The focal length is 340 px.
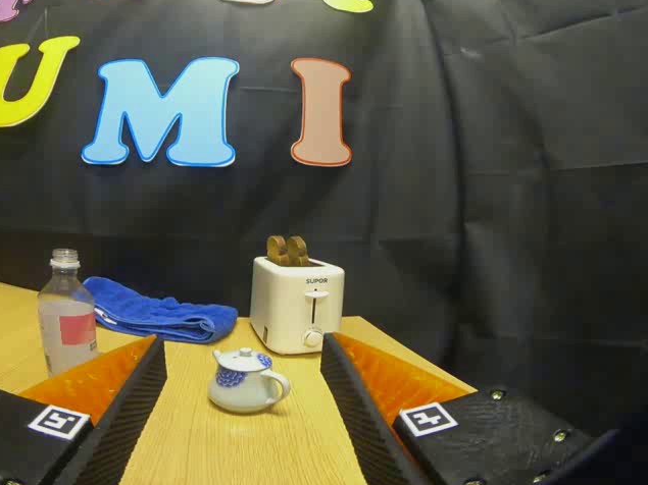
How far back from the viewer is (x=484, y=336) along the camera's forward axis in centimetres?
63.1

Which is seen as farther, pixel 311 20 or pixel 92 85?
pixel 311 20

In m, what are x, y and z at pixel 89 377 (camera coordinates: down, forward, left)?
(0.064, 0.091, 0.083)

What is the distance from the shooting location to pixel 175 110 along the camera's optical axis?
1.991 ft

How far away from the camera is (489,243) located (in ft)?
2.18

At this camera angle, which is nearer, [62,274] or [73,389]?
[73,389]

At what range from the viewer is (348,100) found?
770mm

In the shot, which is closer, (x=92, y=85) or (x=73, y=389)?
(x=73, y=389)

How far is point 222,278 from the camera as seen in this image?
0.70m

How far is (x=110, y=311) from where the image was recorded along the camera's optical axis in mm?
519

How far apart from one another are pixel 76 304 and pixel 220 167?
50.6cm

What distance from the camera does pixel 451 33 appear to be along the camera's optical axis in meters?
0.72

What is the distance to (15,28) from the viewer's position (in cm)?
38.7

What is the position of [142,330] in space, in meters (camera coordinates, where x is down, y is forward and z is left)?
(0.195, 0.506, 0.315)

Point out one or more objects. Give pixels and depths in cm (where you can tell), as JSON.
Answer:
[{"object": "folded blue towel", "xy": [158, 313], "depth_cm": 57.1}, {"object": "white toaster", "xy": [296, 303], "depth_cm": 50.6}, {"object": "white teapot", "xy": [245, 381], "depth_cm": 32.6}, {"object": "table", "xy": [220, 478]}, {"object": "bottle", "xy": [66, 327], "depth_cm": 22.2}]

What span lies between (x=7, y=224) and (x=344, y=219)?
32.72 inches

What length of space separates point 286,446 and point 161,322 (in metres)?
0.37

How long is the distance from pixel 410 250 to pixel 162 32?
0.89 m
